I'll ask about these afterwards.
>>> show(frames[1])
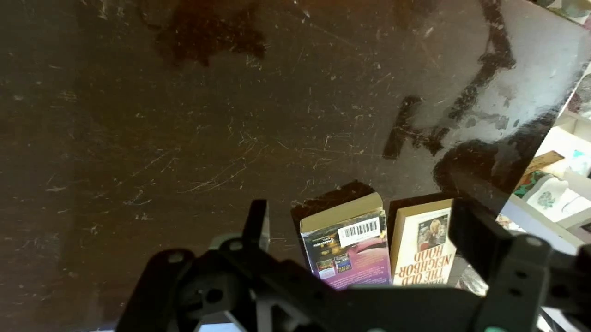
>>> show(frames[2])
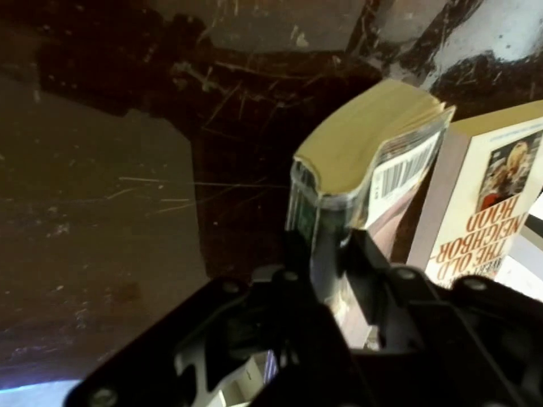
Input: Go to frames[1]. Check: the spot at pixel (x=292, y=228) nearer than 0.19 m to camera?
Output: No
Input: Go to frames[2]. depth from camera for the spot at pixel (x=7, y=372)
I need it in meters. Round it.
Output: 0.23 m
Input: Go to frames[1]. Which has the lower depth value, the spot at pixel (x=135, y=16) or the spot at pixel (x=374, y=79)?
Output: The spot at pixel (x=135, y=16)
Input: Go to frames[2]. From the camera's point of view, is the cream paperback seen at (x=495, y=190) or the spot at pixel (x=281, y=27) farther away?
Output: The cream paperback seen at (x=495, y=190)
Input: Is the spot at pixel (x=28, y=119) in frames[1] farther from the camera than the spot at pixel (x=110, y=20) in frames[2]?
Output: Yes
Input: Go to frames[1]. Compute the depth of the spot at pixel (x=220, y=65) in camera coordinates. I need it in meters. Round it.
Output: 0.31 m
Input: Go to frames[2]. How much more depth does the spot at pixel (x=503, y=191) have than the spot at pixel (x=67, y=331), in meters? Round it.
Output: 0.07 m
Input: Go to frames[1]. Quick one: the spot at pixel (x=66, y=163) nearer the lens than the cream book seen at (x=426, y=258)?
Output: Yes
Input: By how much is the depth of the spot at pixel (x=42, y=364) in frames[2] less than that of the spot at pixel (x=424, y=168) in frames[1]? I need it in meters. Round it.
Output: 0.20 m
